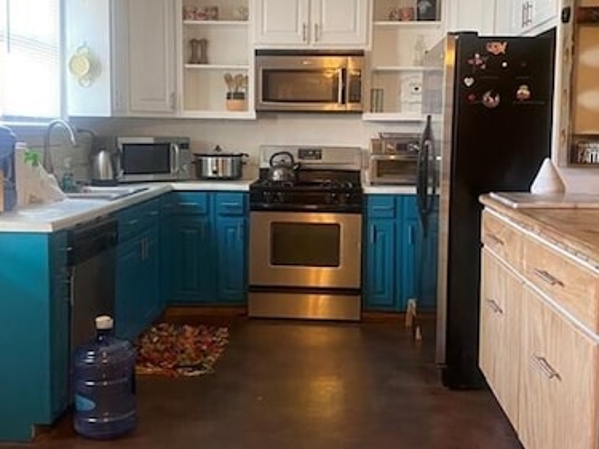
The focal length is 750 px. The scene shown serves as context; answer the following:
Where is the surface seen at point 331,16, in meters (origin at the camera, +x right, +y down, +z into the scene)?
(0.21, -1.38, 4.90)

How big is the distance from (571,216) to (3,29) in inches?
110

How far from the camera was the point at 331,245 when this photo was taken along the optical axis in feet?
15.6

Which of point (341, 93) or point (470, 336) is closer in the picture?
point (470, 336)

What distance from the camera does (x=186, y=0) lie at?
516 cm

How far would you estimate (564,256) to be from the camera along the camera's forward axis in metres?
2.18

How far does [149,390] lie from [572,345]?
2.08 meters

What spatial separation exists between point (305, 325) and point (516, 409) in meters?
2.15

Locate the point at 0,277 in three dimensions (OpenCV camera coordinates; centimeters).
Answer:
(-114, 20, 286)

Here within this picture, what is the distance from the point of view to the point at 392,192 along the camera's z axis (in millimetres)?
4676

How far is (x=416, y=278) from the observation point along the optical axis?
180 inches

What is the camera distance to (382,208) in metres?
4.71

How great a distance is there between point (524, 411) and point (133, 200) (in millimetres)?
2250

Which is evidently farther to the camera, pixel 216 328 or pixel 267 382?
pixel 216 328

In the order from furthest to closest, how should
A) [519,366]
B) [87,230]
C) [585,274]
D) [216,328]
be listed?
1. [216,328]
2. [87,230]
3. [519,366]
4. [585,274]

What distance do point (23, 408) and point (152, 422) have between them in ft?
1.72

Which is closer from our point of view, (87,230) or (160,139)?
(87,230)

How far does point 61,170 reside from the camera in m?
4.32

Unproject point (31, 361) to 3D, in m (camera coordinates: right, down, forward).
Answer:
(-1.04, 0.53, 2.90)

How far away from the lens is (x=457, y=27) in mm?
4808

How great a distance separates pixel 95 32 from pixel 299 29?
4.35 ft

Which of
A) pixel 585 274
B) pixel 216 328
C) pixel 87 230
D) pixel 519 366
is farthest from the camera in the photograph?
pixel 216 328

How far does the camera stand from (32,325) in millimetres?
2879
